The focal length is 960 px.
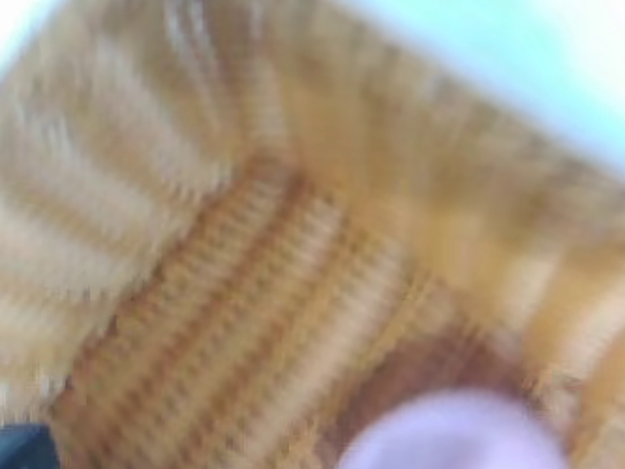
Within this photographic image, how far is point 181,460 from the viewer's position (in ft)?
1.024

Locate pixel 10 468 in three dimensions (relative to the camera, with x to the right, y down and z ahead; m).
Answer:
(-0.033, 0.025, 0.109)

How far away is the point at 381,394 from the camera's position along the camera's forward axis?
307mm

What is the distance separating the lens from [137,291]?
331mm

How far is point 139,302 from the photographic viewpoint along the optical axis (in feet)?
1.080

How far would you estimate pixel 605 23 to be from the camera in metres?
0.339

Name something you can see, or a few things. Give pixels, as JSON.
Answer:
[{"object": "basket", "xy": [179, 139]}]

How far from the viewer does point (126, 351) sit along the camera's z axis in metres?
0.325

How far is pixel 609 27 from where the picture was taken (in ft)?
1.111

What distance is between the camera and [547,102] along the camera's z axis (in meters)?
0.335
